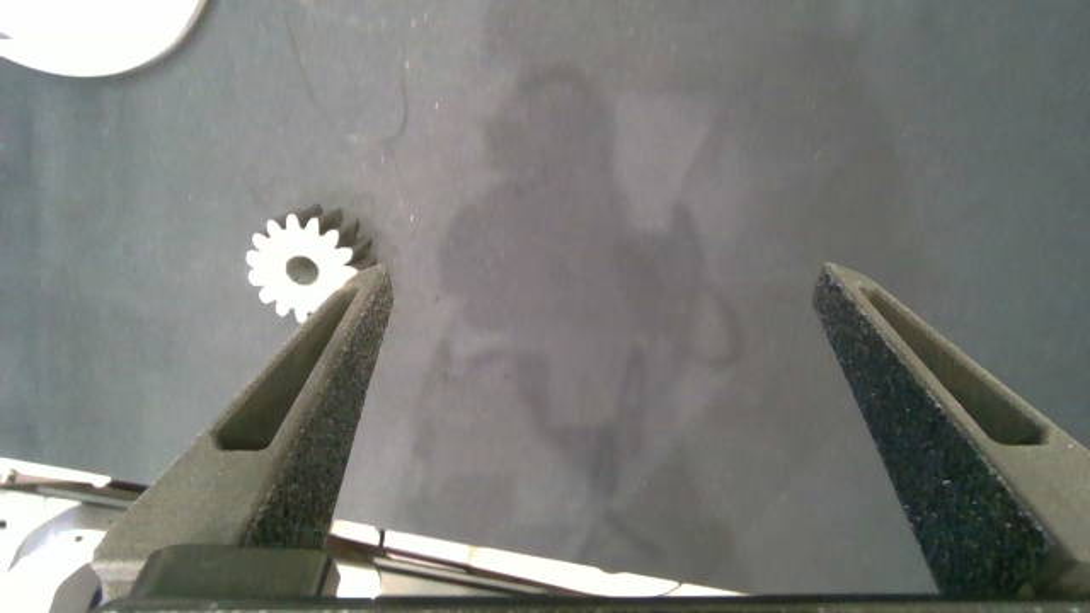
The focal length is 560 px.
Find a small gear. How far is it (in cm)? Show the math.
Position in the image: (312, 252)
Edges: (259, 293), (347, 219)
Span in the image = sqrt((347 - 259)^2 + (293 - 219)^2) = 115 px
Real span: about 5.4 cm
Depth = focal length * real span / span in the image = 560 * 5.4 / 115 = 26.3 cm
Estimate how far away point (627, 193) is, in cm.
27.1
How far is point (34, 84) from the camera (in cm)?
25.2
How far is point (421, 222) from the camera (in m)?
0.275
